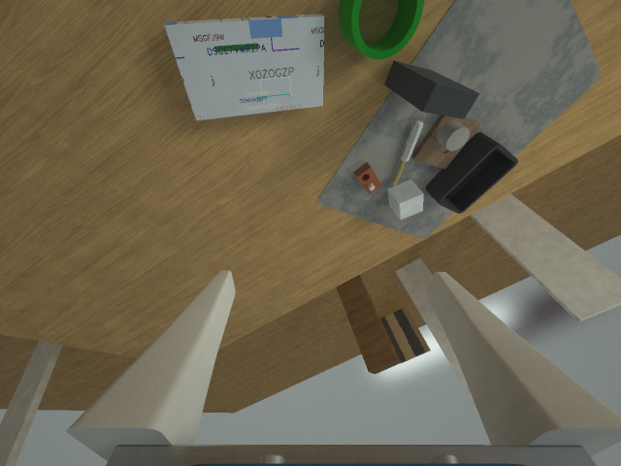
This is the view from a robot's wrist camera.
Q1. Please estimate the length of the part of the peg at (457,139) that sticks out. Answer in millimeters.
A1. 31

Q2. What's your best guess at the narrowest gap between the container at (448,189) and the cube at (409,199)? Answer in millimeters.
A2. 37

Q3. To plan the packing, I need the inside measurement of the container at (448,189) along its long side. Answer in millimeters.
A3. 143

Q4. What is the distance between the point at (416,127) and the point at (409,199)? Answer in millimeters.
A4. 144

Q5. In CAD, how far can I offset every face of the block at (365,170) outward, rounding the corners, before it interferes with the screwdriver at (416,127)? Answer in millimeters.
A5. 32

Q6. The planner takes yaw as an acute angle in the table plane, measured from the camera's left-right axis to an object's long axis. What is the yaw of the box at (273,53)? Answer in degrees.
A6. 1

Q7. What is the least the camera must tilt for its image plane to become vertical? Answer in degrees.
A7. 42

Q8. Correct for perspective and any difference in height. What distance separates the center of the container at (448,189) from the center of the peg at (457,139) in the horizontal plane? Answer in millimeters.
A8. 138

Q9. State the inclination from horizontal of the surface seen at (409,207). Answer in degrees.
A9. 0

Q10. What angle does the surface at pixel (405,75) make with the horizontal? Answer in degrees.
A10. 90

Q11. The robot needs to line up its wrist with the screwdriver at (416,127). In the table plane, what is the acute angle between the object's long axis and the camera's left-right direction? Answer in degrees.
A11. 84

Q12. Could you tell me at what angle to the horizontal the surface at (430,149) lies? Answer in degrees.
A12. 0

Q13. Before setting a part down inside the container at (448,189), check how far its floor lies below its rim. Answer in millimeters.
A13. 47

